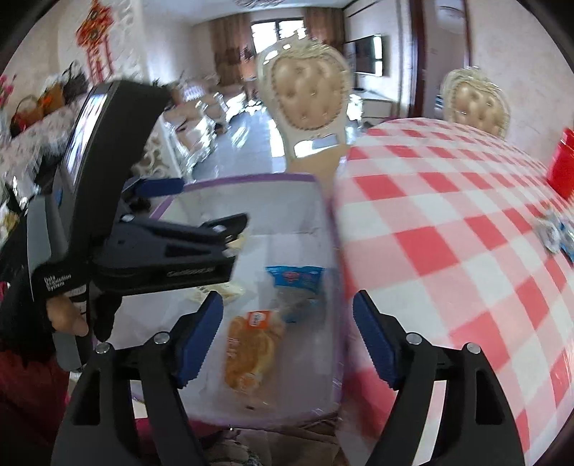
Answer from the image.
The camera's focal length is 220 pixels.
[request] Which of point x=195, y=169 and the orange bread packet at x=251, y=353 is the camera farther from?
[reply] point x=195, y=169
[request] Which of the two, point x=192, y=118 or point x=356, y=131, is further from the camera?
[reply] point x=356, y=131
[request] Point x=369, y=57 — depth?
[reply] 2.54 m
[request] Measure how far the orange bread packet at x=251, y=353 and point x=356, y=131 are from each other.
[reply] 3.05 m
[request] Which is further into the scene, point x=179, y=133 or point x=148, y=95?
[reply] point x=179, y=133
